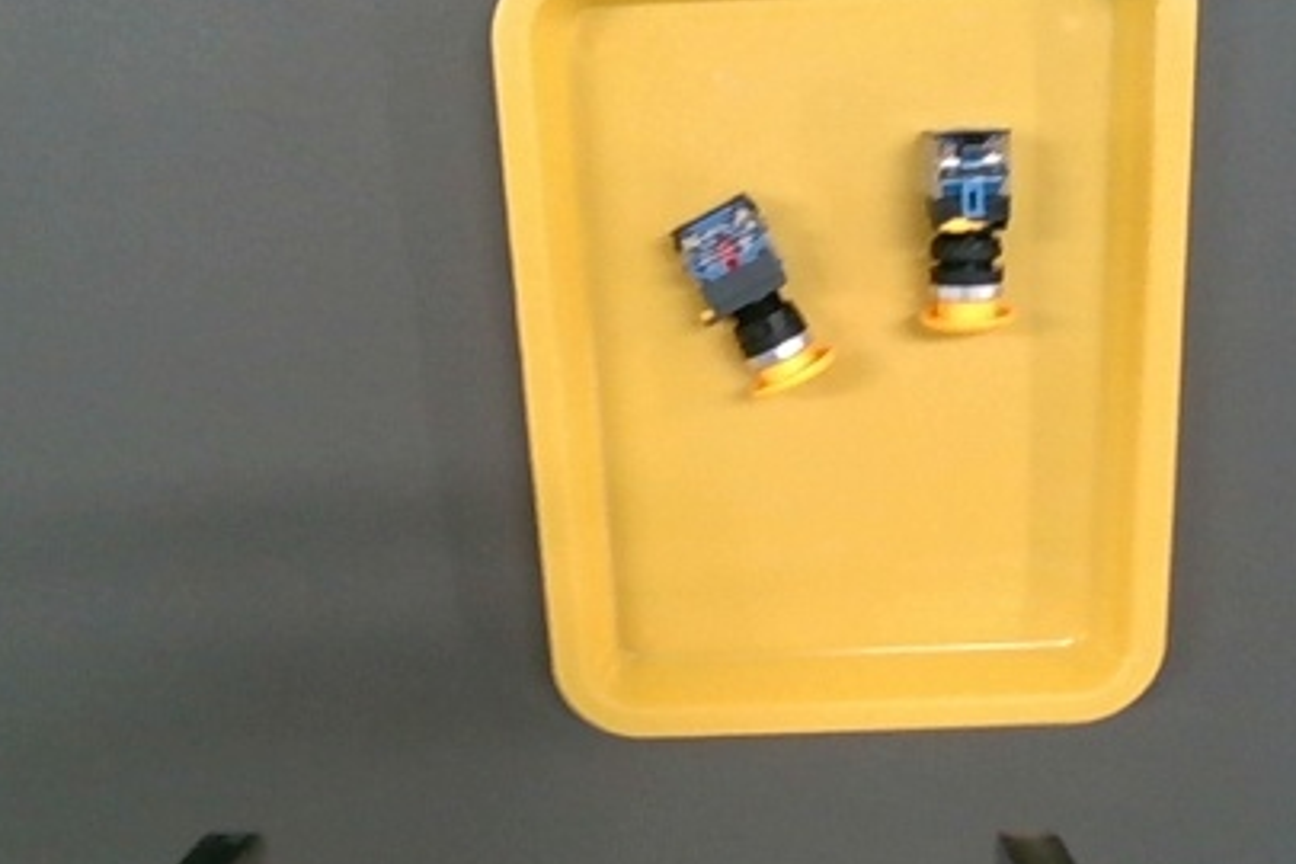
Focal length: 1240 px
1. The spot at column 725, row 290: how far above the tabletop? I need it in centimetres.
around 3.4 centimeters
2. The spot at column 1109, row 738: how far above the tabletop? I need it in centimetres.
around 0.0 centimeters
